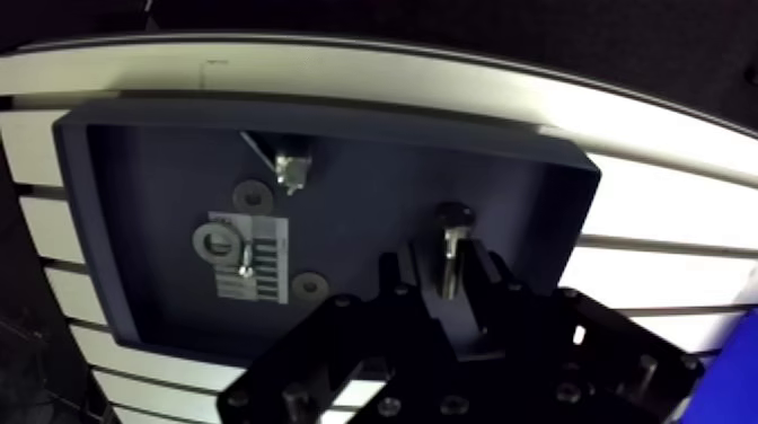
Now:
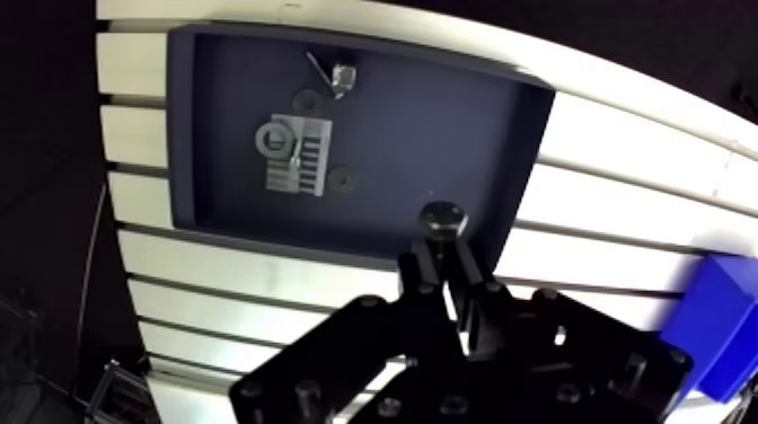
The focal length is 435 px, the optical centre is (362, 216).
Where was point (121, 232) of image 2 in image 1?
[73, 327]
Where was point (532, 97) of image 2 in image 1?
[567, 177]
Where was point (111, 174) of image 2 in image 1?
[47, 270]
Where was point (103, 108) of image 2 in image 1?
[22, 200]
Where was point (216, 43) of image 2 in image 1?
[121, 130]
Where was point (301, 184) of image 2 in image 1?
[260, 292]
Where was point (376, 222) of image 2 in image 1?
hidden
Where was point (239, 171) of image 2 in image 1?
[183, 277]
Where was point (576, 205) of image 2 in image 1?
[609, 285]
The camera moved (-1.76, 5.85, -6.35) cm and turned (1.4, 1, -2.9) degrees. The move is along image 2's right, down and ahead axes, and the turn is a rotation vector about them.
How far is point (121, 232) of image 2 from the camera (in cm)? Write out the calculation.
Same point in image 1: (73, 327)
Lens distortion: too large to triangulate
Depth ≈ 29.7 cm
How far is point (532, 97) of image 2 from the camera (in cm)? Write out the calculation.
Same point in image 1: (567, 177)
Lens distortion: too large to triangulate
Depth ≈ 22.5 cm
